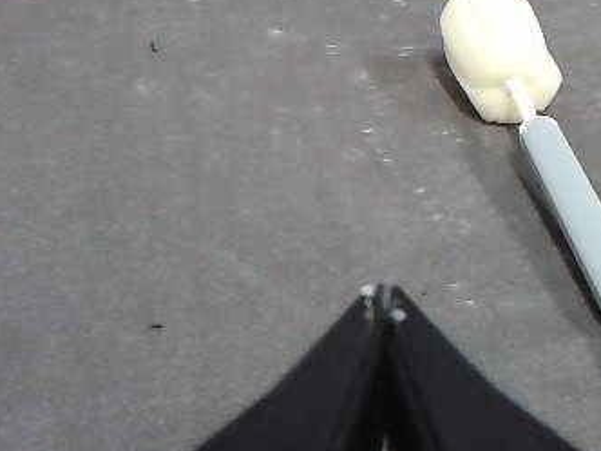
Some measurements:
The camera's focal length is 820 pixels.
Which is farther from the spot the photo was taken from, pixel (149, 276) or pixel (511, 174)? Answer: pixel (511, 174)
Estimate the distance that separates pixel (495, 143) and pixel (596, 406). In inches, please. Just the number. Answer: 6.8
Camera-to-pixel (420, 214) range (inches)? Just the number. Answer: 14.3
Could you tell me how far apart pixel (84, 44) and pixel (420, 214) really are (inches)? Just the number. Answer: 10.1
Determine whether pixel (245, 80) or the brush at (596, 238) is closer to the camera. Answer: brush at (596, 238)
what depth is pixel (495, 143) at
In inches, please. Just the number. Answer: 16.2
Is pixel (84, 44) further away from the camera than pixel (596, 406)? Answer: Yes
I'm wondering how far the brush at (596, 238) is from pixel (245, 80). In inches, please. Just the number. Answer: 9.0
